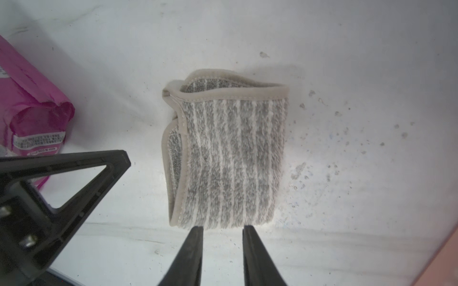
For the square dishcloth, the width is 13.0 centimetres.
